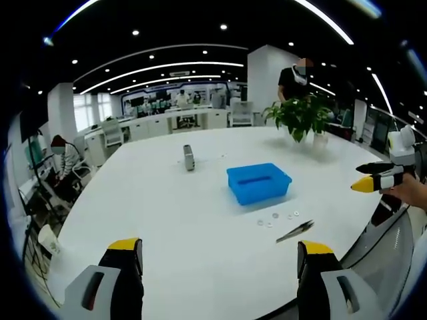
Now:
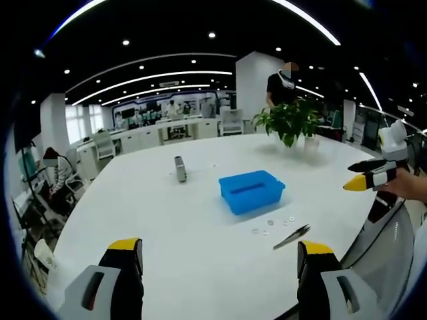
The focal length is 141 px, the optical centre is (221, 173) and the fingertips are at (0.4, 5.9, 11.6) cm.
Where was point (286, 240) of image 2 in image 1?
[289, 234]
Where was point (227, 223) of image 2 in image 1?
[233, 213]
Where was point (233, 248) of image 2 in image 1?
[238, 238]
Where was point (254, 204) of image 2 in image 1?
[260, 196]
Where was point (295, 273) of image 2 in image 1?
[295, 273]
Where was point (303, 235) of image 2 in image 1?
[306, 230]
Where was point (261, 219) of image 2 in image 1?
[266, 211]
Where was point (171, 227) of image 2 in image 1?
[177, 215]
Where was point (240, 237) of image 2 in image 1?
[245, 227]
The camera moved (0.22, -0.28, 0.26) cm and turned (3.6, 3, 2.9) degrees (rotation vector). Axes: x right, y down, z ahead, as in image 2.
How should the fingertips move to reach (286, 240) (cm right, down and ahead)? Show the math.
Match in image 1: (289, 234)
Lens distortion: too large to triangulate
Estimated depth ≈ 26.9 cm
Right of the camera ≈ 14.8 cm
Down from the camera ≈ 15.3 cm
Offset = (right, down, depth) - fingertips = (14.8, 15.3, 26.9) - (0.4, 5.9, 11.6) = (14.4, 9.4, 15.3) cm
Would the fingertips close on that exact spot? no
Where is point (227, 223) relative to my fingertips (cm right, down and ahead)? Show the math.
Match in image 1: (233, 213)
Lens distortion: small
Corrected for the turn = (233, 213) rotated by (-3.6, -3, -2.9) degrees = (228, 222)
Shift in x = 228 - 227 = 1 px, too small to triangulate
Estimated depth ≈ 33.5 cm
Right of the camera ≈ 1.6 cm
Down from the camera ≈ 12.3 cm
Offset = (right, down, depth) - fingertips = (1.6, 12.3, 33.5) - (0.4, 5.9, 11.6) = (1.2, 6.4, 21.9) cm
Would the fingertips close on that exact spot? no
